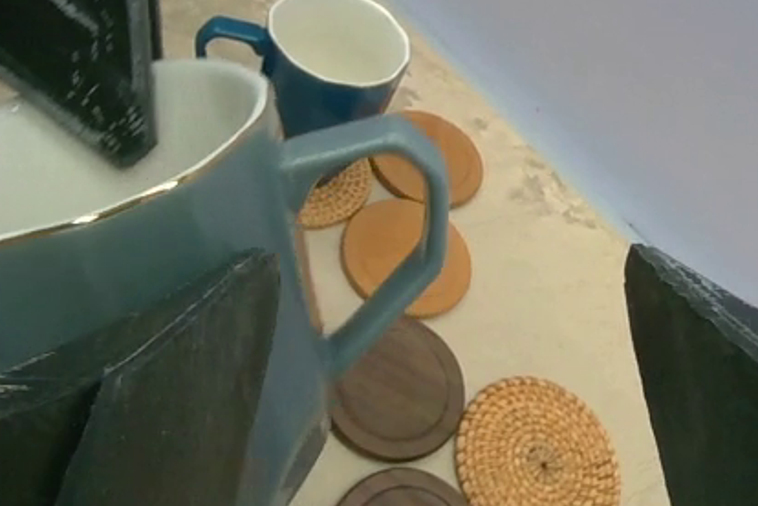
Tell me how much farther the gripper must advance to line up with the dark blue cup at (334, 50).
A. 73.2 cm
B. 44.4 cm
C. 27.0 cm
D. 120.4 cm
C.
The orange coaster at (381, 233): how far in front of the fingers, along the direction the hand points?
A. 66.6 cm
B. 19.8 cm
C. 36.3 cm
B.
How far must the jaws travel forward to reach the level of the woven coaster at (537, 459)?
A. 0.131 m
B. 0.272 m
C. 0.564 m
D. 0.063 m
D.
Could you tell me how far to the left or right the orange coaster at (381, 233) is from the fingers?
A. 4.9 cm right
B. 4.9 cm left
B.
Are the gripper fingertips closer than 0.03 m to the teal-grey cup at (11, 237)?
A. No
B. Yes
A.
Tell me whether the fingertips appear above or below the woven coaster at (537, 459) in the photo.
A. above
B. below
A.
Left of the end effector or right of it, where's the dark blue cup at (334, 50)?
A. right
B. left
B.
